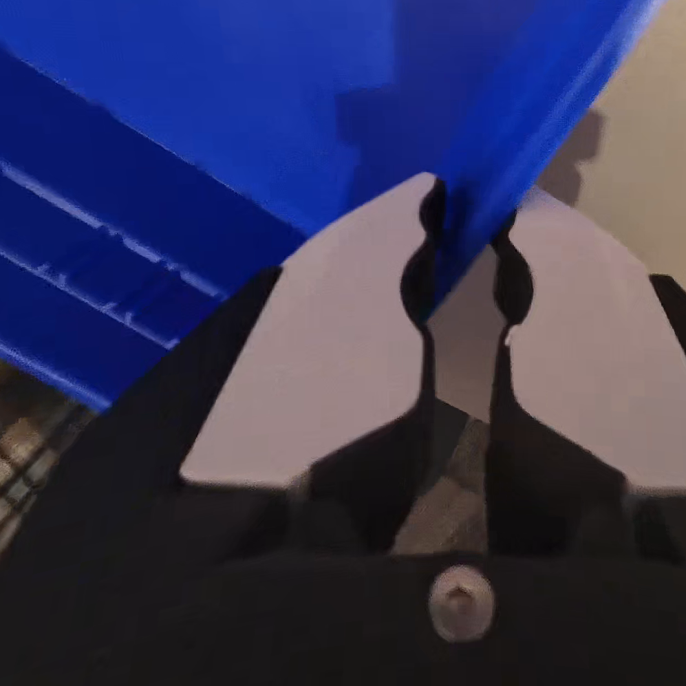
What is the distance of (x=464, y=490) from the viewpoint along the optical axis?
1.572 meters

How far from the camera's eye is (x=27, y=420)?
34.2cm

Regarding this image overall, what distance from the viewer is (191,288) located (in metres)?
0.220

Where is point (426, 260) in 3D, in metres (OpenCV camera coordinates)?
(0.017, -0.016, 0.102)

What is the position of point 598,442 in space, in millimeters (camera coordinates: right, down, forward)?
(32, 12, 66)

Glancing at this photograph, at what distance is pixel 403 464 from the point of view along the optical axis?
0.076 meters

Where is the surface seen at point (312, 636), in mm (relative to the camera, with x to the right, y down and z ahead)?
(-1, 23, 55)

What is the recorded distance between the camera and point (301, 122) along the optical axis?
214mm

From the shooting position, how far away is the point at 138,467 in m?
0.075

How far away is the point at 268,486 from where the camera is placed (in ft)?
0.232

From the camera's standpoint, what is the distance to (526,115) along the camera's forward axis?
100 mm

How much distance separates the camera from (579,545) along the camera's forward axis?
0.058 metres
